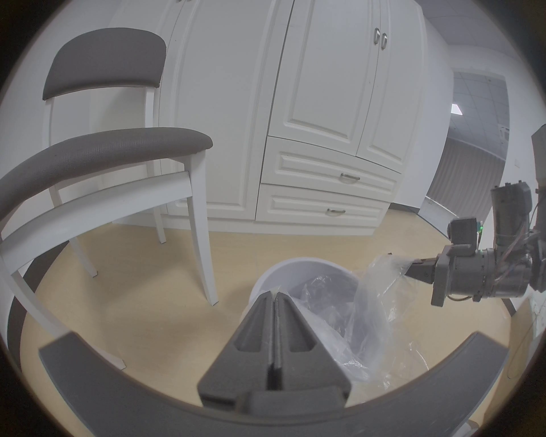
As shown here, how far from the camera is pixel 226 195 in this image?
1.915 feet

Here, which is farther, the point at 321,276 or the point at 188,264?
the point at 188,264

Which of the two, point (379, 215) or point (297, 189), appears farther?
point (379, 215)

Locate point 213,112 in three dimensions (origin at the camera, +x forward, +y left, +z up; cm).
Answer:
(41.2, 19.9, 36.0)

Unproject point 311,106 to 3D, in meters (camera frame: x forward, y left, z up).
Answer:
(0.446, -0.141, 0.411)

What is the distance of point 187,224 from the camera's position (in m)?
0.635

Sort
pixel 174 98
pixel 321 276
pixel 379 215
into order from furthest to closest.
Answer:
pixel 379 215
pixel 174 98
pixel 321 276

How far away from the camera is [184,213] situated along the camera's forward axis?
0.591 meters

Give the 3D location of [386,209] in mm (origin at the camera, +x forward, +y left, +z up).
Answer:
(780, -706, 60)

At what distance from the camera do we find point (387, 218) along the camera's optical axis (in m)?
1.256

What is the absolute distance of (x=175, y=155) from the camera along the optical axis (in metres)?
0.147

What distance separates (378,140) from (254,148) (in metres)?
0.570

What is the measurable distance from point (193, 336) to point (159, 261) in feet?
1.041

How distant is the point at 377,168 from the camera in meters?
0.613

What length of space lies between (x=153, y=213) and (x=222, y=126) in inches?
16.06

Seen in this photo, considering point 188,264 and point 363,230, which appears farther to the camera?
point 363,230

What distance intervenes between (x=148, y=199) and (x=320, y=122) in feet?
1.915

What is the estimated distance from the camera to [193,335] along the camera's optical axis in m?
0.295

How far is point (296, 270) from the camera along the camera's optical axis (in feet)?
0.944

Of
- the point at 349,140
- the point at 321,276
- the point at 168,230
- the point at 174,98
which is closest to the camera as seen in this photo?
the point at 321,276

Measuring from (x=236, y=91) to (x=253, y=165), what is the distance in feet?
0.884

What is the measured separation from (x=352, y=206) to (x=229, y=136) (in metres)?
0.661

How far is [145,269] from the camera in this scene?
0.414 meters
